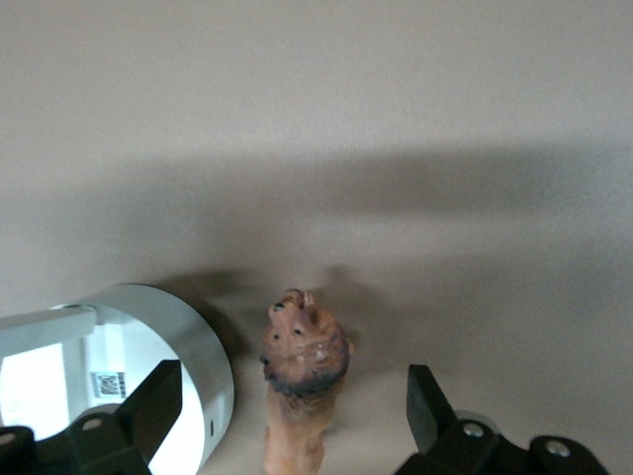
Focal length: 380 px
> What's the distance to the spot at pixel [383, 265] from the camera position? (Unit: inches) Return JSON.
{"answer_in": 7.5}
> does the spot at pixel [476, 266] sit closer to the lens than the lion statue at pixel [305, 357] does
Return JSON.
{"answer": false}
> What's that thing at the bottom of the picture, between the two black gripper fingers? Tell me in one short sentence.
It is a brown toy animal figure that looks like a lion.
> What's the range from the camera to the spot at pixel [483, 119]? (Unit: inches) Return JSON.
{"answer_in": 6.9}
> The lion statue at pixel [305, 357] from the spot at pixel [383, 265], distance? (Unit: inches) Return JSON.
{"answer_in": 3.1}
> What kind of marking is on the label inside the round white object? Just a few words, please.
A square black-and-white code
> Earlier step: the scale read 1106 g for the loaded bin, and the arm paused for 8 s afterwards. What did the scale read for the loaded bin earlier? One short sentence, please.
The scale read 1106 g for the loaded bin.
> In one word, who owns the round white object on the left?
Unknown
